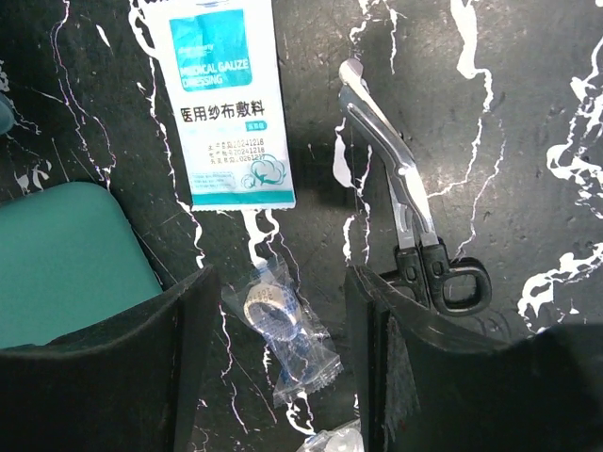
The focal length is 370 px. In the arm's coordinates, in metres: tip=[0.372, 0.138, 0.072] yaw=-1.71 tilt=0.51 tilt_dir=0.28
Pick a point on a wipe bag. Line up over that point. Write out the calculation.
Wipe bag: pixel (262, 298)
Going straight down, the gripper lands at: (308, 218)
Offset right in the image ≈ -0.022 m
Offset up in the image ≈ -0.043 m
Image right, in the arm's axes = (cos(yaw), sin(yaw)) = (cos(-1.71), sin(-1.71)) = (-0.139, -0.990)
Image up, in the arm's axes = (-sin(yaw), cos(yaw)) = (0.990, -0.139)
Move = offset right * image right + offset up * image up = -0.022 * (-0.139, -0.990) + (-0.043) * (0.990, -0.139) = (-0.040, 0.028) m
Goal = tip + move = (0.372, 0.138) + (-0.040, 0.028) = (0.332, 0.166) m
Distance to move = sqrt((-0.040)^2 + 0.028^2) = 0.049 m
Lined up before the move (within 0.02 m)? 0.049 >= 0.02, so no
